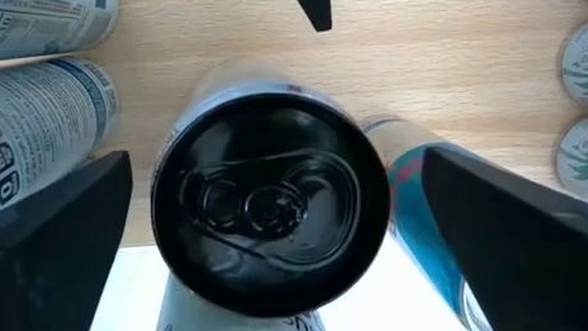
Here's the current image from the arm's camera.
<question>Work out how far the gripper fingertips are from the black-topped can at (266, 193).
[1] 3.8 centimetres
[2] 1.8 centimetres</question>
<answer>2</answer>
